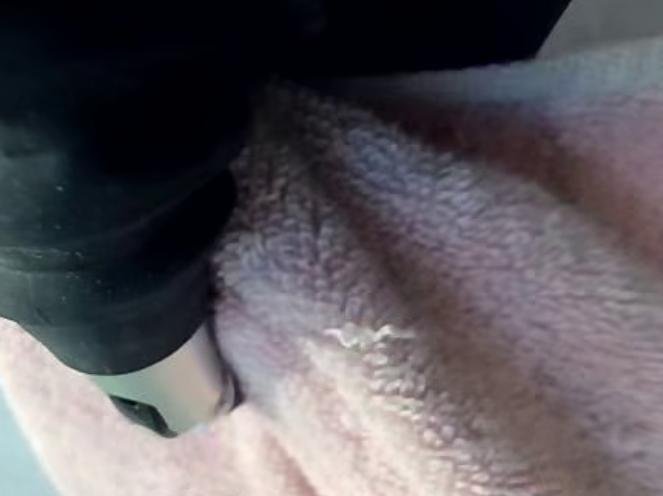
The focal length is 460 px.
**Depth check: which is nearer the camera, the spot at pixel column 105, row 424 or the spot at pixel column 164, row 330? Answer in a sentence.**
The spot at pixel column 164, row 330 is nearer the lens.

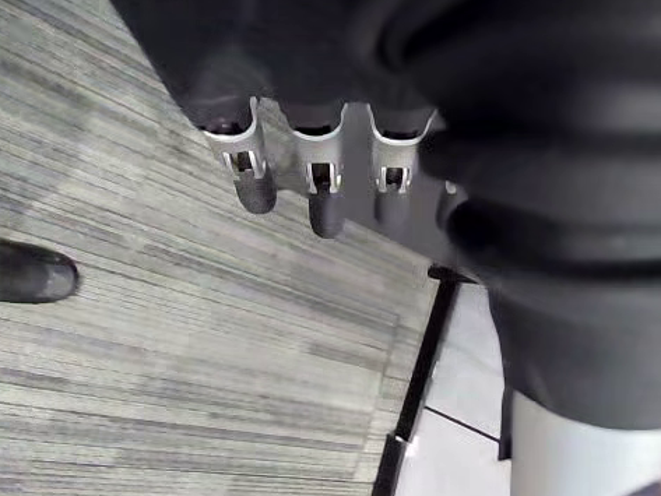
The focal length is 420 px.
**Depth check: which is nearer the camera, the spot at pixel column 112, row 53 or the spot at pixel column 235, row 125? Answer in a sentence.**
The spot at pixel column 235, row 125 is nearer the lens.

